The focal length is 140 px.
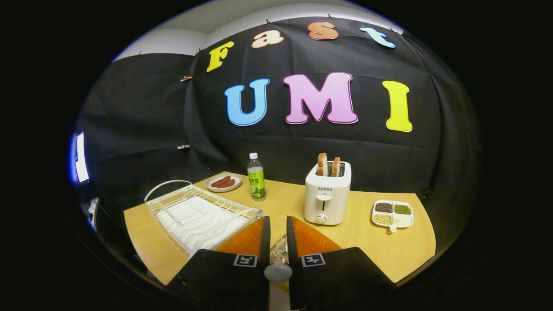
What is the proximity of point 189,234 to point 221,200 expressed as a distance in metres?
0.18

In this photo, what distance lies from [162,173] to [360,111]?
1.28 m

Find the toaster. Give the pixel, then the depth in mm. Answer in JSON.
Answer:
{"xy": [326, 199], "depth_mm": 325}

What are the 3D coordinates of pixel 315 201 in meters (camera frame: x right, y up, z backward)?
(0.092, -0.124, -0.355)

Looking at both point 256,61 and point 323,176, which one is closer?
point 323,176

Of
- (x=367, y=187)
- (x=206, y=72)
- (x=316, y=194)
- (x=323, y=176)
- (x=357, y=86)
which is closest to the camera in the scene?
(x=316, y=194)

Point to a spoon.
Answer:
(278, 269)

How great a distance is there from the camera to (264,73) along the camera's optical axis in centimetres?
64.5

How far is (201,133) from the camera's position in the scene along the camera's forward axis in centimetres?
90.3

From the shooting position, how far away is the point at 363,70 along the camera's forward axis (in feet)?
1.52

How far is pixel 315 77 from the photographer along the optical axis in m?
0.56

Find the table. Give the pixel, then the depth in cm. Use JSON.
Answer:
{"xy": [367, 246], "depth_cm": 24.6}

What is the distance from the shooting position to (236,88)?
725 mm

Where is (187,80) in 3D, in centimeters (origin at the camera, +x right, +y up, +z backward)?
(-80.4, 79.3, -81.9)

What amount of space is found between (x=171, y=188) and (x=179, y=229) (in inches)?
27.05

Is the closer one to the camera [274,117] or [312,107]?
[312,107]

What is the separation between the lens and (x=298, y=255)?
69 millimetres

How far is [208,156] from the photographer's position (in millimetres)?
938

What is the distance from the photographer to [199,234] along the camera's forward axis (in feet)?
1.03

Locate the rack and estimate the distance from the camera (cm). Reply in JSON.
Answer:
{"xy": [197, 215], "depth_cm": 41.5}

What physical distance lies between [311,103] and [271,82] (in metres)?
0.26
